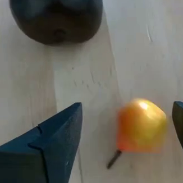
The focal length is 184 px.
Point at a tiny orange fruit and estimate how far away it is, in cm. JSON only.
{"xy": [142, 124], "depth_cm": 10.8}
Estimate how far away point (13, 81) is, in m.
0.135
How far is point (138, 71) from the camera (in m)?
0.134
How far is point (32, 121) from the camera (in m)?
0.128
